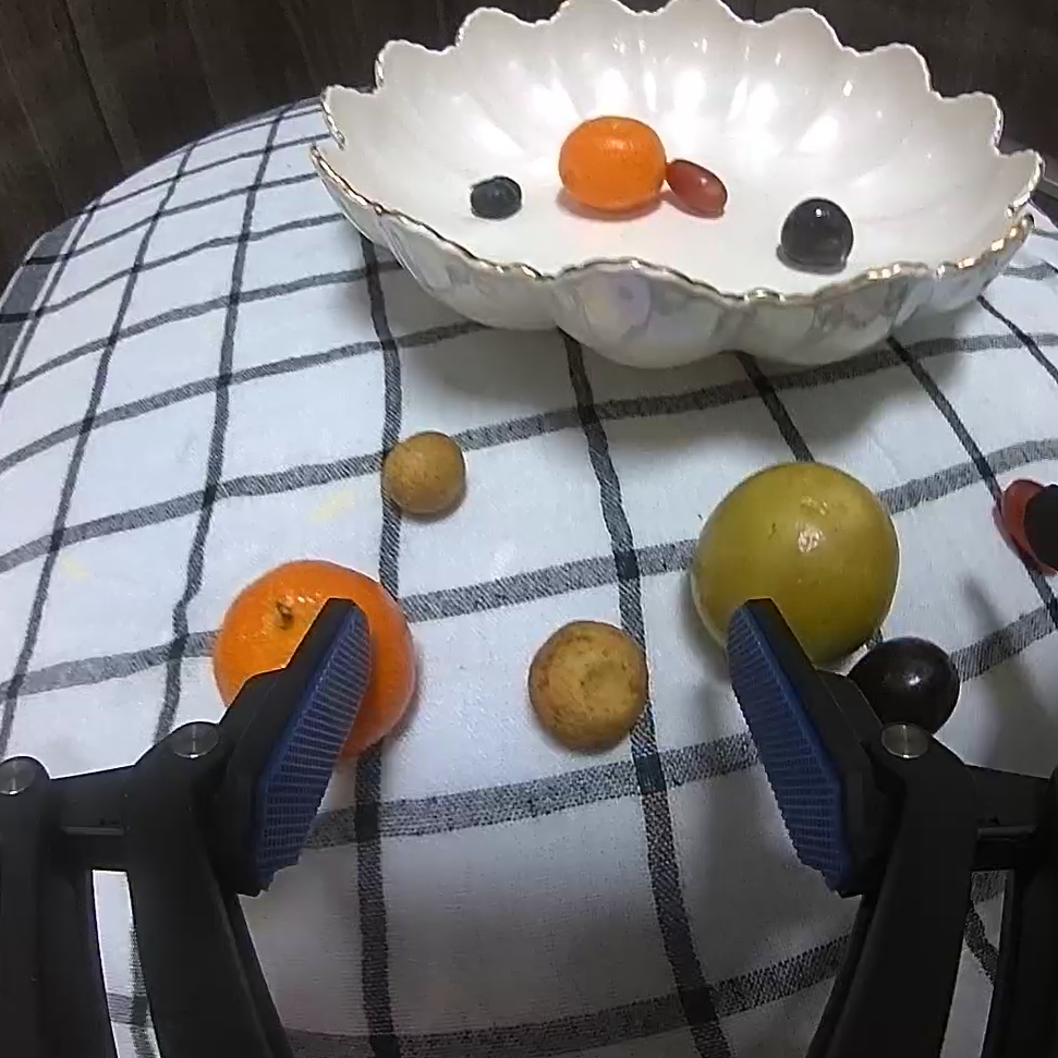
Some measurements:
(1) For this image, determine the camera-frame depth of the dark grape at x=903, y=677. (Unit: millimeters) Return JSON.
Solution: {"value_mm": 121}
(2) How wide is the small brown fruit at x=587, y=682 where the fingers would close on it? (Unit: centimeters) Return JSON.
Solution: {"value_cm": 2.6}
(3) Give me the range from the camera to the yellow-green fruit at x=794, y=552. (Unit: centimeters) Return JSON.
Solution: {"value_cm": 12.6}
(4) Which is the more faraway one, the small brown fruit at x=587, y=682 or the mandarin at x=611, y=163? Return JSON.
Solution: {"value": "mandarin"}
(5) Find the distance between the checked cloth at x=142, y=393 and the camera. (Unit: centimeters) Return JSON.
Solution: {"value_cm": 22.4}
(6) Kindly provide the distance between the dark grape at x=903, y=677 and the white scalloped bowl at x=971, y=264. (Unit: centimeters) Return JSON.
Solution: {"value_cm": 11.3}
